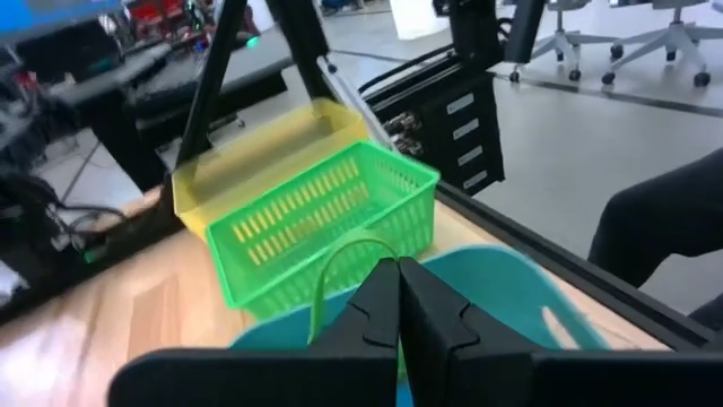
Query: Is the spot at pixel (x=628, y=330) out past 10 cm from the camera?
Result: yes
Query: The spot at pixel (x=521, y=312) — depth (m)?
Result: 0.167 m
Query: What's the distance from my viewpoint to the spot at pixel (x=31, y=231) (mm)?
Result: 368 mm
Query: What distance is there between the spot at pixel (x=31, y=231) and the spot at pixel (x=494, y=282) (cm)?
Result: 44.6 cm
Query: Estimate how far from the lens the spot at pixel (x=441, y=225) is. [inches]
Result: 11.1 in
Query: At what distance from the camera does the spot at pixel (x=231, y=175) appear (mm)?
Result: 414 mm
